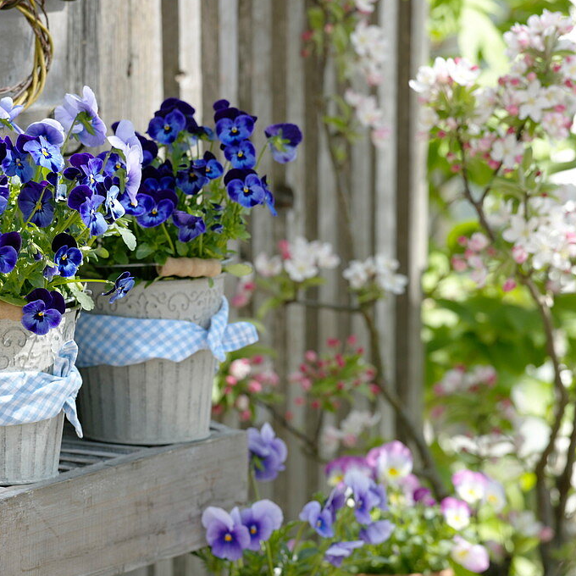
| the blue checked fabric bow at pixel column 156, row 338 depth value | 63 in |
